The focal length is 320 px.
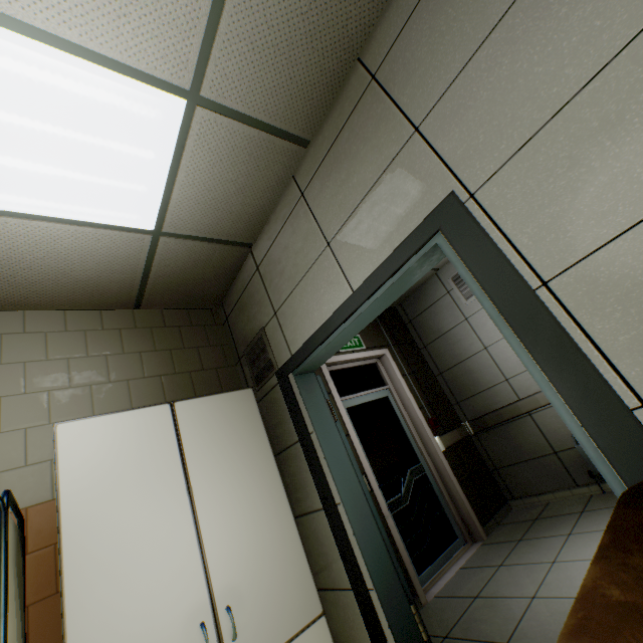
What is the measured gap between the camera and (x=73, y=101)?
1553 mm

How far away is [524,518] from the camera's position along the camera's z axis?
12.4 ft

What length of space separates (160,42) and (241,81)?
1.34 feet

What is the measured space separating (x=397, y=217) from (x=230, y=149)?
1.18m

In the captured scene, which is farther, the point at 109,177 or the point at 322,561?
the point at 322,561

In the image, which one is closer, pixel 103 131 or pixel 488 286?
pixel 488 286

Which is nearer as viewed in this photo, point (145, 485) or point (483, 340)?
point (145, 485)

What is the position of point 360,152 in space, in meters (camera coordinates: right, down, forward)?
(0.23, -1.00, 1.90)

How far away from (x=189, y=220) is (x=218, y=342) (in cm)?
134

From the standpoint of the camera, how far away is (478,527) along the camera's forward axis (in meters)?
3.77

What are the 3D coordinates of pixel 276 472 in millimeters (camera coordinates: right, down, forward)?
(-313, 1059, 2252)

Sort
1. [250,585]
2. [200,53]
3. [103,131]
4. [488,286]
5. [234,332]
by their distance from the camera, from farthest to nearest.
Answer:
1. [234,332]
2. [250,585]
3. [103,131]
4. [200,53]
5. [488,286]

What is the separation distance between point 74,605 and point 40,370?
163 centimetres

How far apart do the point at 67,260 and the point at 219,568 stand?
2242 millimetres

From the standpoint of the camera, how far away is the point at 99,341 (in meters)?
2.71

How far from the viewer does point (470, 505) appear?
3.93 m

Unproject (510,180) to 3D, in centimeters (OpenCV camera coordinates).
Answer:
(76, -57, 129)

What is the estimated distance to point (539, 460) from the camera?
13.3 ft

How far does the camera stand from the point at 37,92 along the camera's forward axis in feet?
4.84

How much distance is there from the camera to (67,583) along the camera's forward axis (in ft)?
4.80

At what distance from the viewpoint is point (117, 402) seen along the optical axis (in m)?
2.52

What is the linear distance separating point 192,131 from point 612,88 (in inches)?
75.7

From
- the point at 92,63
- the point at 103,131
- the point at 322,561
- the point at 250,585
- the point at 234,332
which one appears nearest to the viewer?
the point at 92,63
